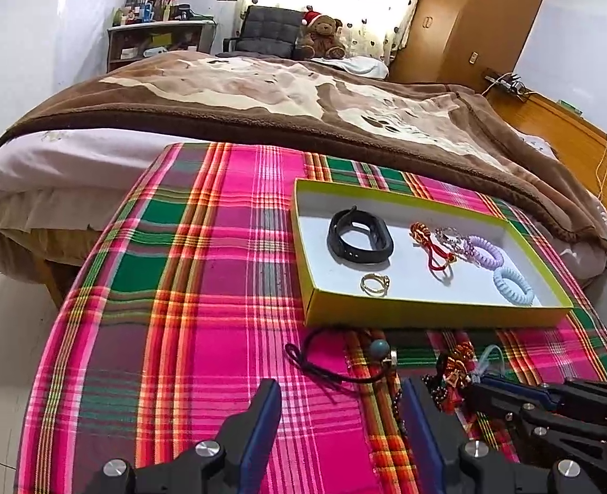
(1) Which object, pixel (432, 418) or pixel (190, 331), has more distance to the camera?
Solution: pixel (190, 331)
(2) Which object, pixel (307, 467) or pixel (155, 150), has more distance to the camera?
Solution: pixel (155, 150)
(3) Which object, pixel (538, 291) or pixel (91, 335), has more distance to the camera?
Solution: pixel (538, 291)
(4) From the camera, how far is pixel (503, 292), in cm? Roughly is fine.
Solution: 28
